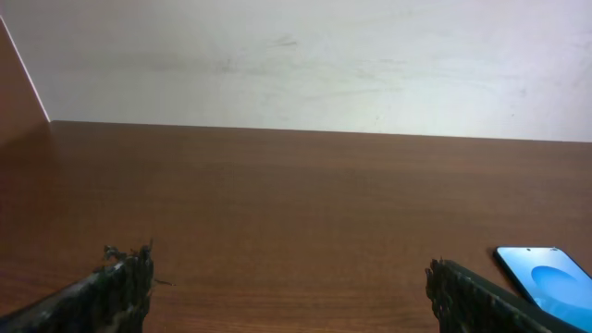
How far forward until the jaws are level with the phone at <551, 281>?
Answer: About 0.146 m.
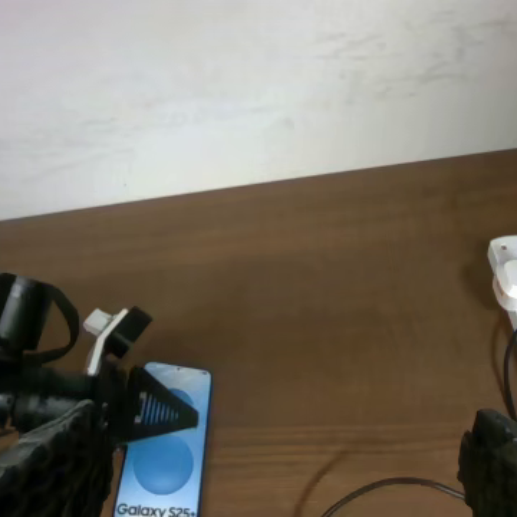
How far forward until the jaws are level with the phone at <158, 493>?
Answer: About 0.232 m.
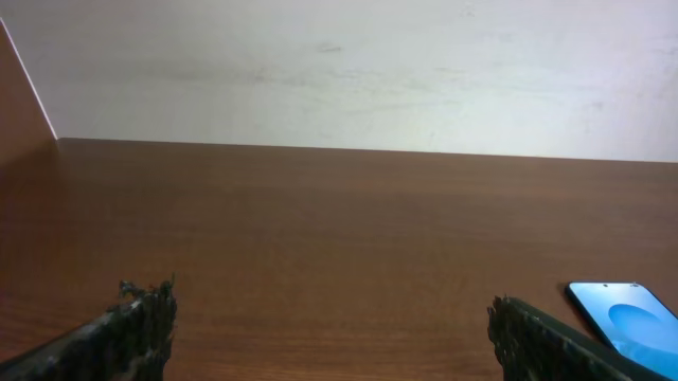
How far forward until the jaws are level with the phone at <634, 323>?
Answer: About 0.145 m.
